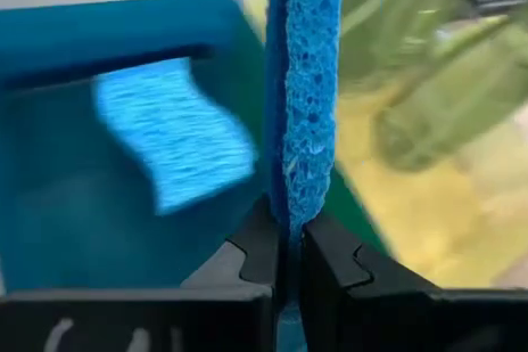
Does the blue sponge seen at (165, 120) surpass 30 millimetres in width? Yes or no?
Yes.
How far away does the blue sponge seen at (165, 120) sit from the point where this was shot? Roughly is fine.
240 millimetres.
